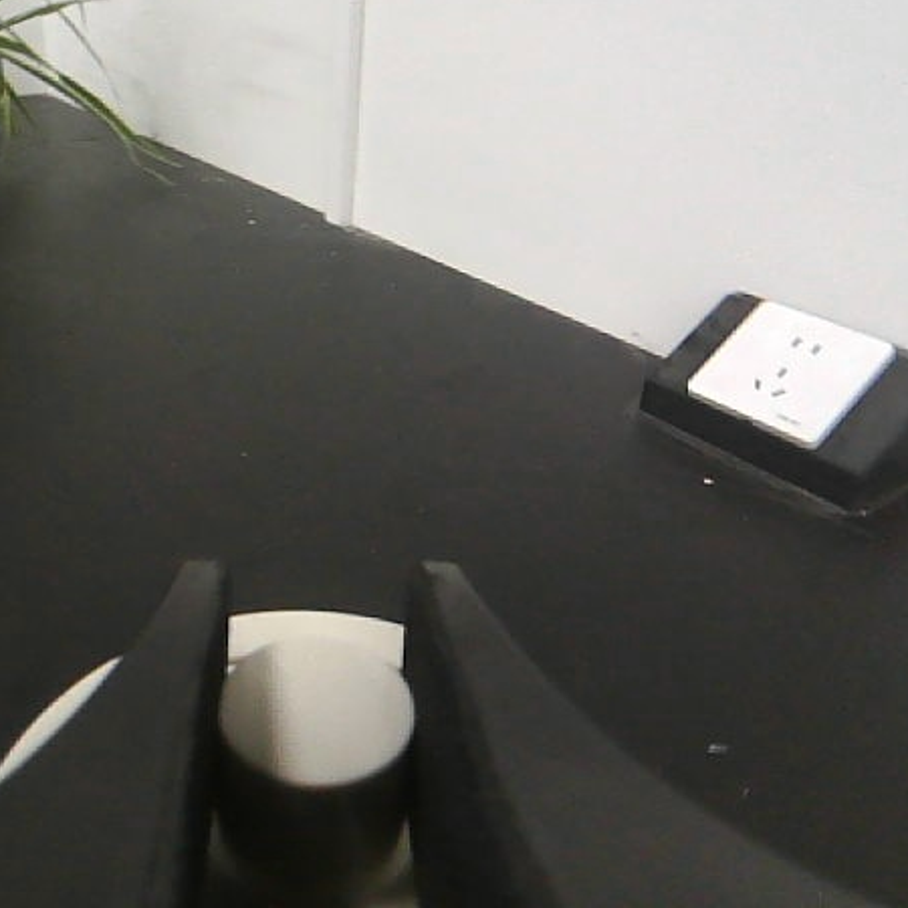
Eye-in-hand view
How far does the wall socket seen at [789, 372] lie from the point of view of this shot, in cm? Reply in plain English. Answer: The camera is 61.4 cm from the wall socket seen at [789, 372].
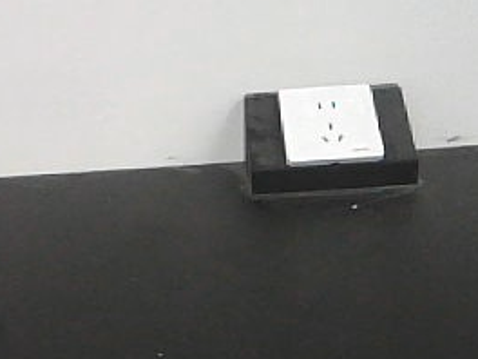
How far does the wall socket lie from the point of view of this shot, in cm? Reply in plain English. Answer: The camera is 80.1 cm from the wall socket.
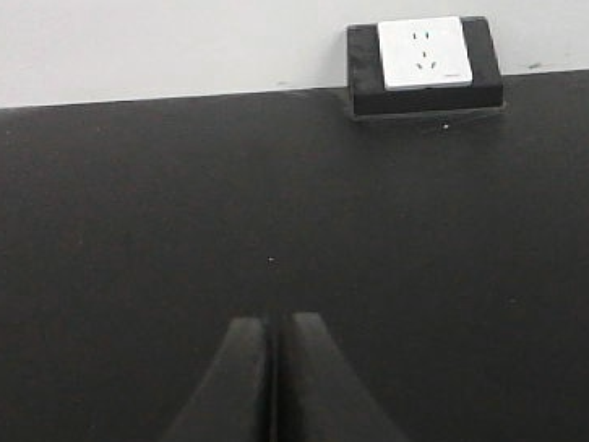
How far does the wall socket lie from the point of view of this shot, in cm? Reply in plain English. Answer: The camera is 80.3 cm from the wall socket.
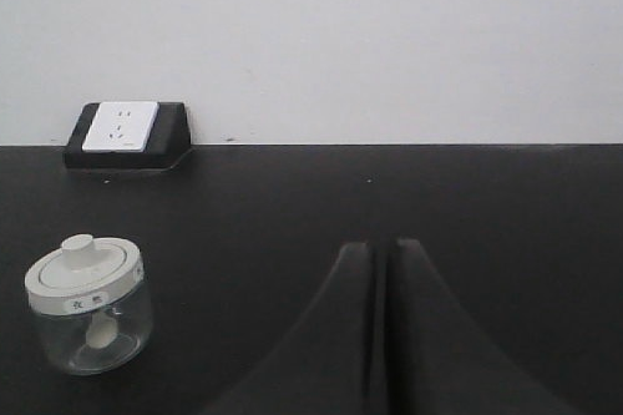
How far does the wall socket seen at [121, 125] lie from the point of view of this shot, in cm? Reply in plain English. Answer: The camera is 86.5 cm from the wall socket seen at [121, 125].
